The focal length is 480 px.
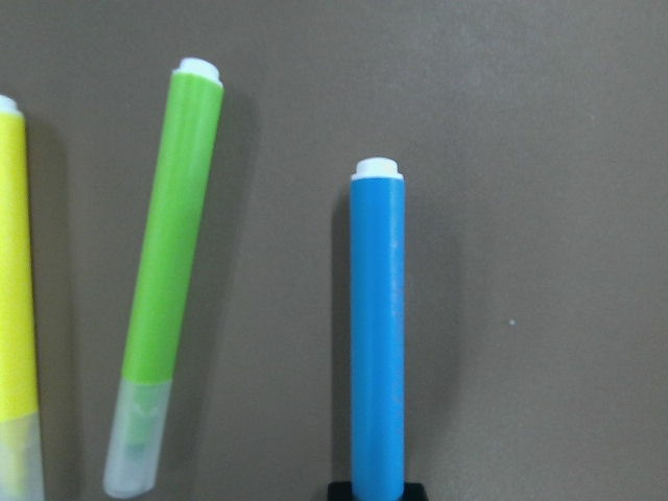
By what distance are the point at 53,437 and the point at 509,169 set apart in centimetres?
19.3

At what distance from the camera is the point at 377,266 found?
145mm

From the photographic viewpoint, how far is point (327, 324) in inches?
6.87

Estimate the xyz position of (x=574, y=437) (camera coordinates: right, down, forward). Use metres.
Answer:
(0.088, 0.069, 0.175)

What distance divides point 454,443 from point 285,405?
0.06 m

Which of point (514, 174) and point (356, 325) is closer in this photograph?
point (356, 325)

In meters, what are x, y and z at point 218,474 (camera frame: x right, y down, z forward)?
(-0.042, 0.082, 0.176)

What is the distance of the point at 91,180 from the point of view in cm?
17.5

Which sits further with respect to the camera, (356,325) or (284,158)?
(284,158)

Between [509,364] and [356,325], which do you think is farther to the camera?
[509,364]

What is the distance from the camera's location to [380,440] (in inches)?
5.83

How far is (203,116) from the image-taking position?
0.529 ft

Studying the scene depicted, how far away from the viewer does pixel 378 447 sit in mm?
148

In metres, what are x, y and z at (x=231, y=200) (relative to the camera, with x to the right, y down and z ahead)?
(-0.037, -0.017, 0.174)

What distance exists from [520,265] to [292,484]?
0.12m

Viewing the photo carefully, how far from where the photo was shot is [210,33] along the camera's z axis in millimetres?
174

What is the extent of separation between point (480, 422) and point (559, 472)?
0.04 m

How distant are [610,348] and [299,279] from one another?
0.379 feet

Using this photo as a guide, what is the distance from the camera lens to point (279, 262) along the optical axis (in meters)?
0.17

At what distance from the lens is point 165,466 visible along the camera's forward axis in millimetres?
175

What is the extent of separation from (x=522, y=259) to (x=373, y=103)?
0.08 metres
